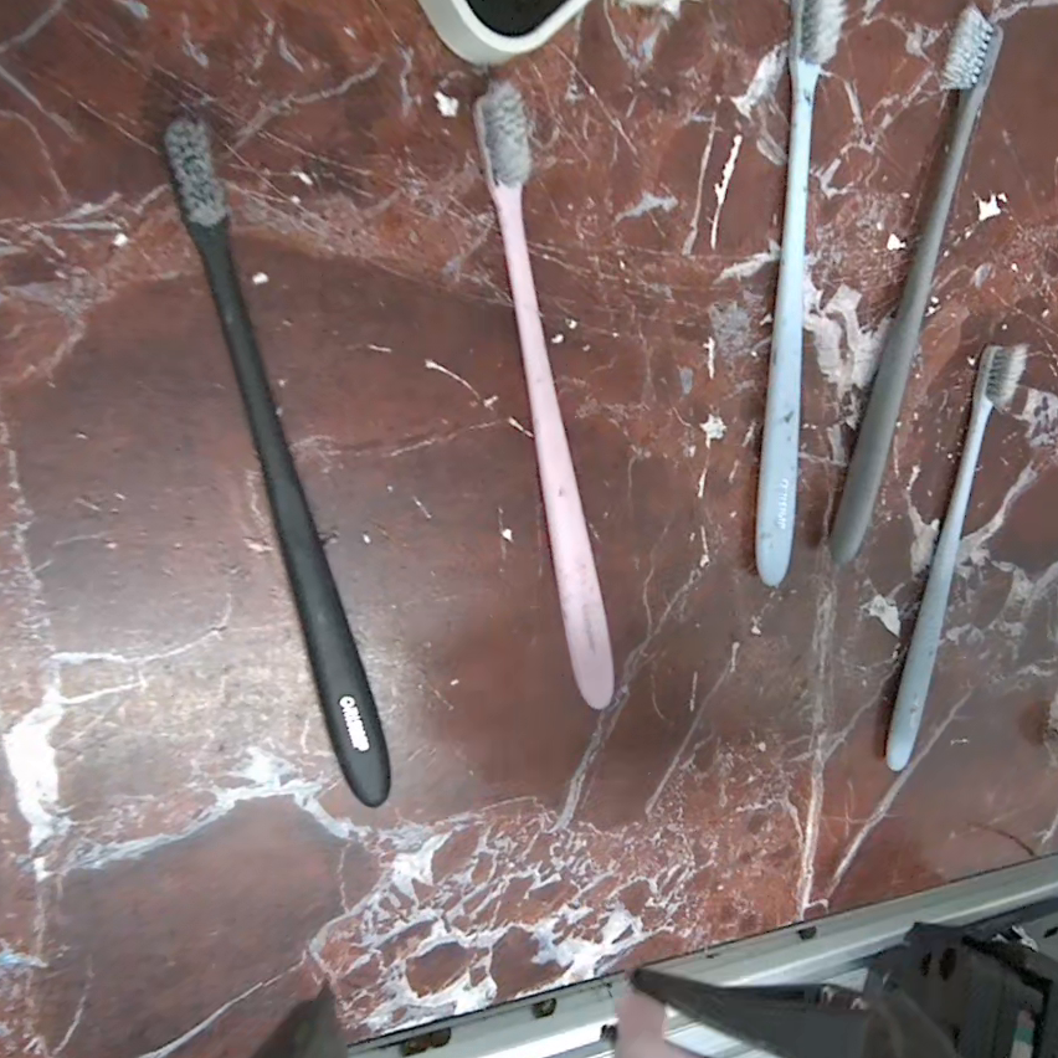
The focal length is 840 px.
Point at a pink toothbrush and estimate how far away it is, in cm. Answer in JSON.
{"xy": [501, 118], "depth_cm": 21.3}
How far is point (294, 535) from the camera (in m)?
0.228
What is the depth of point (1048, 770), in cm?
48.1
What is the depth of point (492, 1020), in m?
0.337
